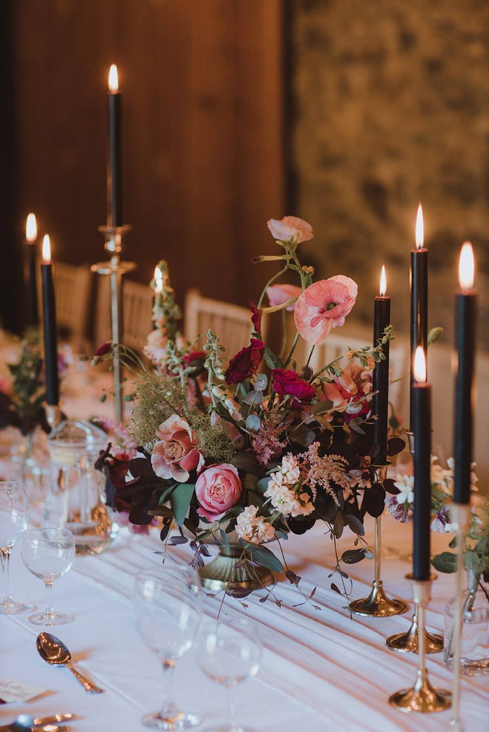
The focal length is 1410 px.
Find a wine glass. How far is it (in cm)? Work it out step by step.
Position in the image: (169, 630)
Edges: (167, 564), (170, 729)
Apparent size = √((170 − 167)² + (729 − 564)²) = 165 px
Physical size ≈ 17.4 cm
Depth = focal length × physical size ÷ apparent size = 1410 × 17.4 ÷ 165 = 148.7 cm
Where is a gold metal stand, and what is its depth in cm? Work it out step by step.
Position in the image: (115, 302)
Edges: (113, 226), (119, 421)
Apparent size = √((119 − 113)² + (421 − 226)²) = 195 px
Physical size ≈ 29.5 cm
Depth = focal length × physical size ÷ apparent size = 1410 × 29.5 ÷ 195 = 213.3 cm
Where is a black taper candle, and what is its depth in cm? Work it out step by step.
Position in the image: (464, 374)
Edges: (462, 502), (466, 244)
Apparent size = √((466 − 462)² + (502 − 244)²) = 258 px
Physical size ≈ 26.0 cm
Depth = focal length × physical size ÷ apparent size = 1410 × 26.0 ÷ 258 = 142.1 cm
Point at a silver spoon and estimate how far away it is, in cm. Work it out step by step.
Position in the image: (62, 659)
Edges: (38, 635), (100, 693)
Apparent size = √((100 − 38)² + (693 − 635)²) = 85 px
Physical size ≈ 10.1 cm
Depth = focal length × physical size ÷ apparent size = 1410 × 10.1 ÷ 85 = 167.5 cm
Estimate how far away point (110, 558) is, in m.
1.972
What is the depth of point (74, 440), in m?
2.089
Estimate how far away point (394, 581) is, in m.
1.903
